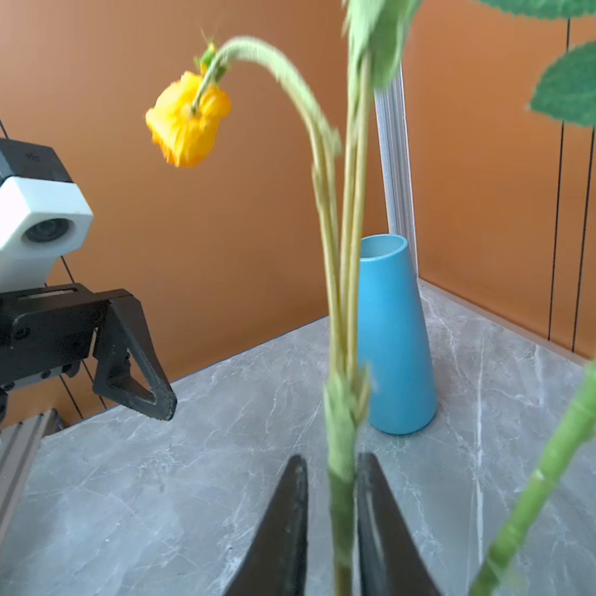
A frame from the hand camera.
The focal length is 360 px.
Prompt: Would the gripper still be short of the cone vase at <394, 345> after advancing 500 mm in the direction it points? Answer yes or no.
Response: No

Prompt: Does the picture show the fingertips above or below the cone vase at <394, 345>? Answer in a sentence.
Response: The fingertips appear below the cone vase at <394, 345> in the picture.

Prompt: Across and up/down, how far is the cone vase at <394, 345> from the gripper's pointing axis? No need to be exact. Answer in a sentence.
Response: To center the cone vase at <394, 345> on the tool axis, the gripper moves 7 cm right and 16 cm down.

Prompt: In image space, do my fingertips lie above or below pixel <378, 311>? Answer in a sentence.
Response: In the image, the fingertips are below pixel <378, 311>.

